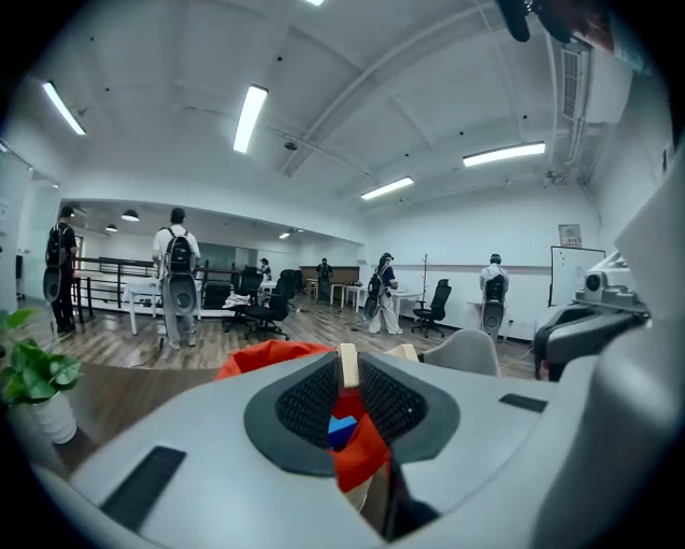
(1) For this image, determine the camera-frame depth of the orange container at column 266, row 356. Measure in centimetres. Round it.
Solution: 18 centimetres
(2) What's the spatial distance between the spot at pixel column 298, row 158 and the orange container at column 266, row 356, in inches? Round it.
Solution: 148 inches
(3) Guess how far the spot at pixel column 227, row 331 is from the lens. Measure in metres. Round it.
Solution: 2.21 metres
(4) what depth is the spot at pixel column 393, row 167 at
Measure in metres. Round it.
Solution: 2.95 metres
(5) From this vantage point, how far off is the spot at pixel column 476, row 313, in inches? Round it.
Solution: 108 inches
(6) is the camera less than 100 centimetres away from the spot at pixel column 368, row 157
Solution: no
